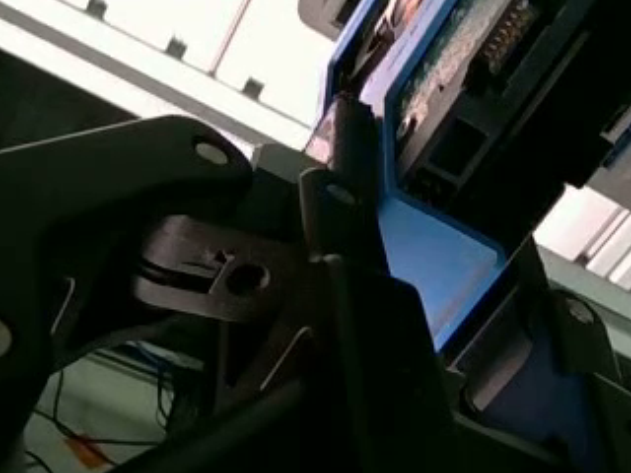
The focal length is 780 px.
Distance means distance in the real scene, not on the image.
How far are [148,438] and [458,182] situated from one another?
4.630 ft

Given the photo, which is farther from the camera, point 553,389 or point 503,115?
point 503,115

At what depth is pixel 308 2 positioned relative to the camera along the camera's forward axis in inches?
13.40

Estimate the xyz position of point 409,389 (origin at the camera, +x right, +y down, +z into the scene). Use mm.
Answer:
(10, 17, 84)

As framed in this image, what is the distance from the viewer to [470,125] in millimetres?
133

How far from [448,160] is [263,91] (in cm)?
25.5

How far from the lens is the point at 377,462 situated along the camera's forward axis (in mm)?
74

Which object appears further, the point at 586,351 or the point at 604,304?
the point at 604,304

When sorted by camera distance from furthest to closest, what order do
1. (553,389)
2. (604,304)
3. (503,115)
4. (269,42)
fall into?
1. (604,304)
2. (269,42)
3. (503,115)
4. (553,389)

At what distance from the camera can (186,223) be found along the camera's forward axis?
0.108m

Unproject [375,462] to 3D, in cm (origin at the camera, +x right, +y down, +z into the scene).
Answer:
(0.6, 2.1, 7.4)

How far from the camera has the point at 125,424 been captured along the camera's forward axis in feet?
4.738

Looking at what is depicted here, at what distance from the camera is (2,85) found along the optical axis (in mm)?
1245

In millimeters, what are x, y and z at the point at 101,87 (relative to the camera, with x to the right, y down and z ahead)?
(-103, -72, 383)

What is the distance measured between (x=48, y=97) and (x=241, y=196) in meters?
1.223

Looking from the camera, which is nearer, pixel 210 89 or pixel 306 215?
pixel 306 215

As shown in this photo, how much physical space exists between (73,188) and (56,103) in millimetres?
1236

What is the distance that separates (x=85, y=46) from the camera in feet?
1.241

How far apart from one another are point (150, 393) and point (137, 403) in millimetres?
37

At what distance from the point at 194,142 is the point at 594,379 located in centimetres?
6.5

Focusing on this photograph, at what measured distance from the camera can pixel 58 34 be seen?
1.236ft

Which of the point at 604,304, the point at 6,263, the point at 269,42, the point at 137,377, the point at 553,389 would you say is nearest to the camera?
the point at 6,263

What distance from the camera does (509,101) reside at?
0.130 meters
